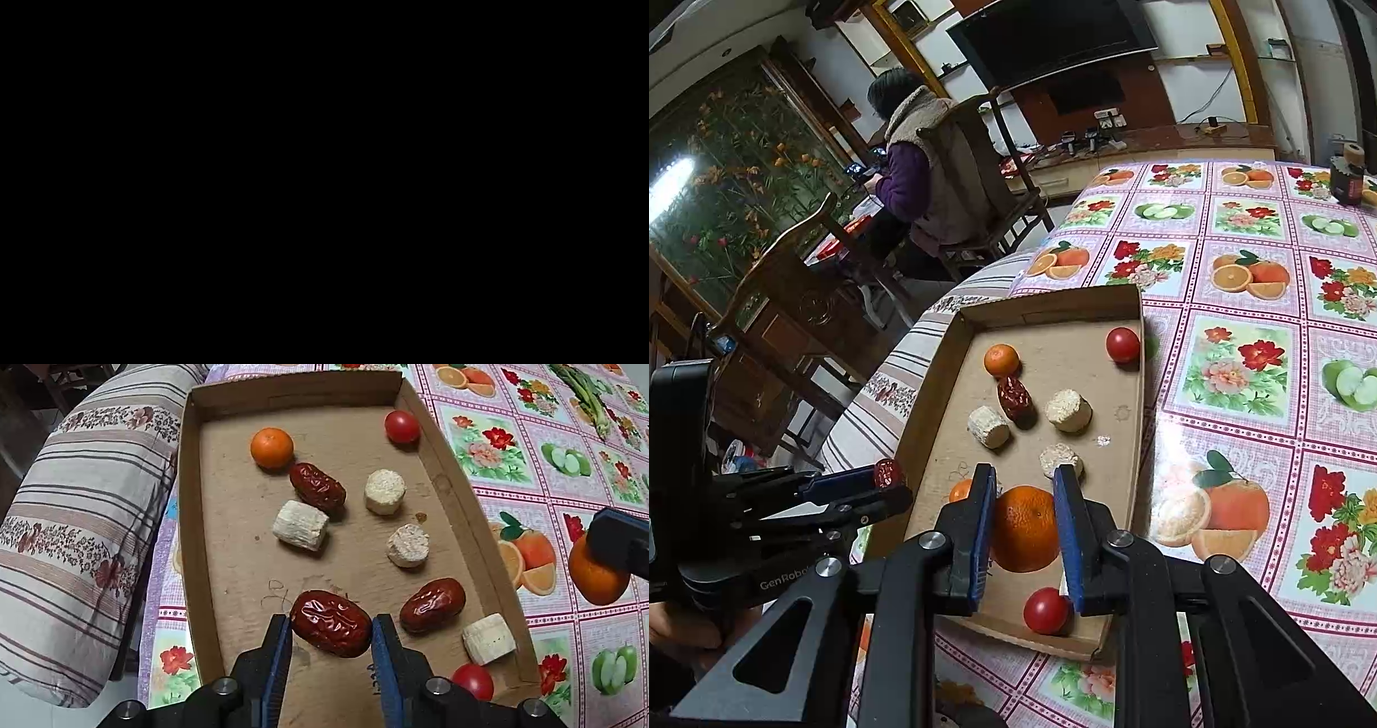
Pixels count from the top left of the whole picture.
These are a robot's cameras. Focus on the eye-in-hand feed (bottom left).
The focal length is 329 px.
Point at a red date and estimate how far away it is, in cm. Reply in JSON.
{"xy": [332, 624], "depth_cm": 11.6}
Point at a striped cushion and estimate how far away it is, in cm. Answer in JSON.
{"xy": [80, 522], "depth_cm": 40.6}
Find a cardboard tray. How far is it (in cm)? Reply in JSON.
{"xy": [458, 489], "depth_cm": 25.1}
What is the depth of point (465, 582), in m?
0.242
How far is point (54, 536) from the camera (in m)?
0.384
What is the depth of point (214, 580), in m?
0.216
